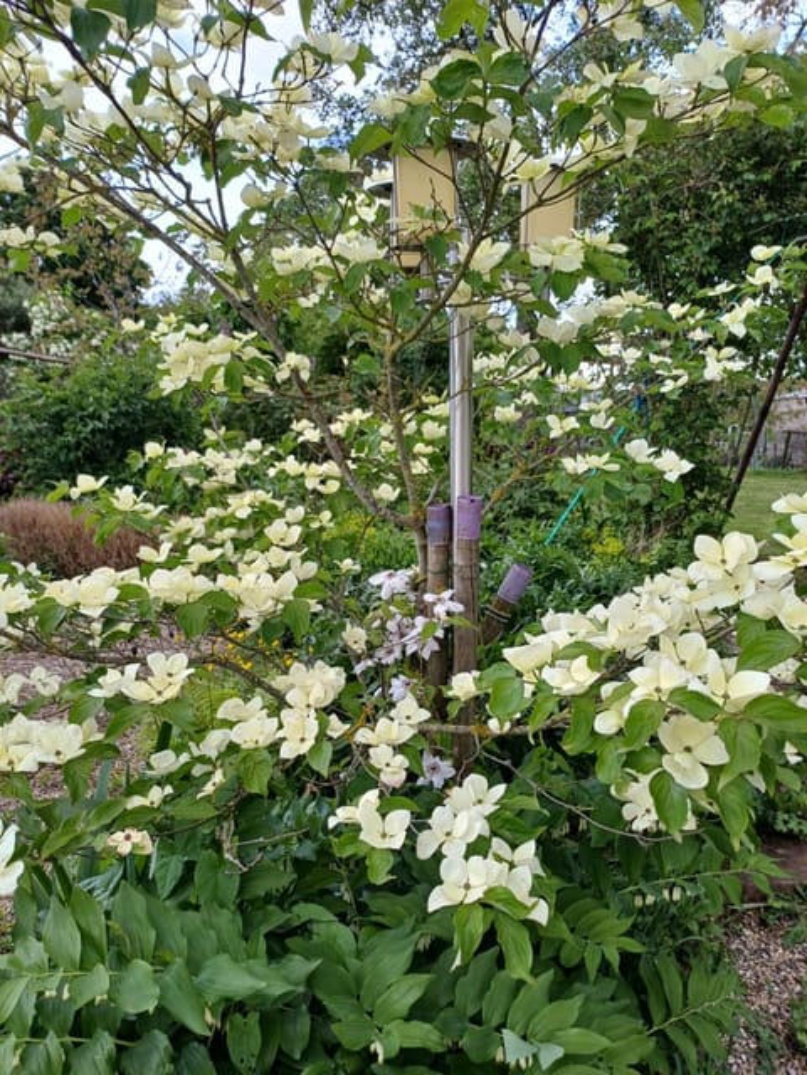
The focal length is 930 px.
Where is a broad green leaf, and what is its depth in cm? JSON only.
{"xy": [385, 961], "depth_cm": 142.2}
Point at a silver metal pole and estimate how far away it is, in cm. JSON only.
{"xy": [459, 405], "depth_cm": 191.5}
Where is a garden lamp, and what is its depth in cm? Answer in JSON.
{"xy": [547, 207], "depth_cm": 205.7}
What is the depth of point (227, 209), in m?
1.697
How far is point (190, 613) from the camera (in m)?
1.473
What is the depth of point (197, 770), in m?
1.566
